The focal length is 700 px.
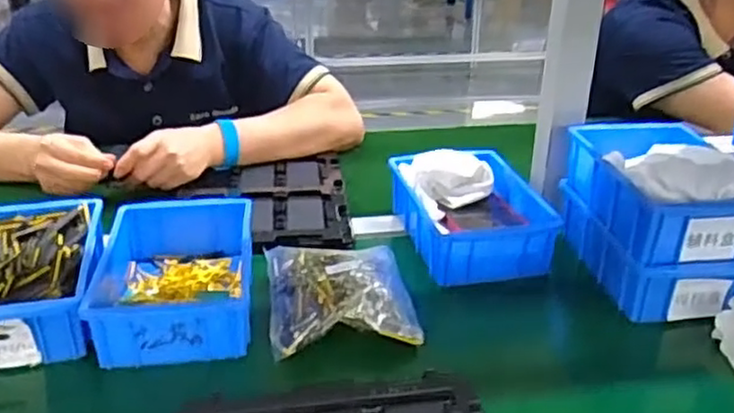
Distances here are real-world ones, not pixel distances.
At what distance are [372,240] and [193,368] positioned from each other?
28.3cm

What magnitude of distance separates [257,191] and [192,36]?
0.26 metres

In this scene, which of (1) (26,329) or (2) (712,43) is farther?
(2) (712,43)

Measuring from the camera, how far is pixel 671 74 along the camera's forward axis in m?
1.11

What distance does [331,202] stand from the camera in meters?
0.88

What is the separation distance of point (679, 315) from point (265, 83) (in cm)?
65.0

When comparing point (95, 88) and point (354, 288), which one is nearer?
point (354, 288)

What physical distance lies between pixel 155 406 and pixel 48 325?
114 mm

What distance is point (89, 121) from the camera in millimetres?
1065

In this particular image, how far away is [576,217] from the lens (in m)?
0.77

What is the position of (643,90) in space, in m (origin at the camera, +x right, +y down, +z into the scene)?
(0.445, -0.187, 1.133)

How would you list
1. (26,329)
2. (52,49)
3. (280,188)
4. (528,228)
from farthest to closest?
(52,49), (280,188), (528,228), (26,329)

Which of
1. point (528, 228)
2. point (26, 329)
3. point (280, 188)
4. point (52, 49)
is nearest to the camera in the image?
point (26, 329)

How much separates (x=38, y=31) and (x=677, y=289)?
2.988 ft

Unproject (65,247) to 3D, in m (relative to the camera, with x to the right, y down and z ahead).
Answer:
(-0.282, 0.038, 0.658)

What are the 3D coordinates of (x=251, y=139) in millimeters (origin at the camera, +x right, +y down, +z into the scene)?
(-164, -95, 1004)

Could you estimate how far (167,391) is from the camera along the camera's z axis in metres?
0.62

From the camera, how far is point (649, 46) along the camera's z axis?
1122 millimetres

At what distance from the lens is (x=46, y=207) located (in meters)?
0.75

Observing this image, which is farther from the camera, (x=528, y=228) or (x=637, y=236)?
(x=528, y=228)

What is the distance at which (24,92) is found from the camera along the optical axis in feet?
3.40

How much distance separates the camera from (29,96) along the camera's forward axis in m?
1.04

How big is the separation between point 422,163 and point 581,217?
0.19 m
